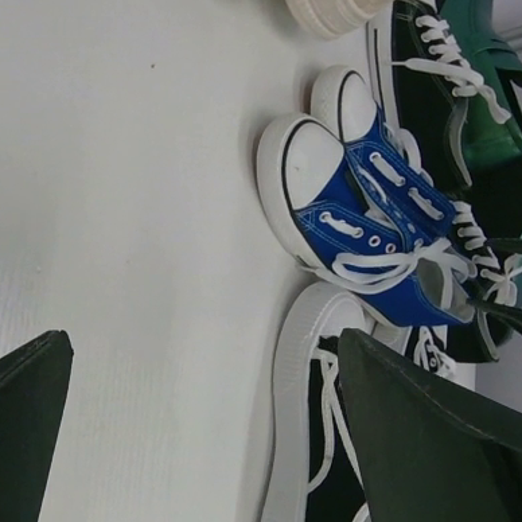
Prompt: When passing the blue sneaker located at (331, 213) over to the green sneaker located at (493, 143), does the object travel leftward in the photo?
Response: No

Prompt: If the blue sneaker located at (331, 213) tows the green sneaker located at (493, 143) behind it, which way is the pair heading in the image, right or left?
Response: Left

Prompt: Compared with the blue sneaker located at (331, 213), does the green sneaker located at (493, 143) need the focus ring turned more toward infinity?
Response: Yes

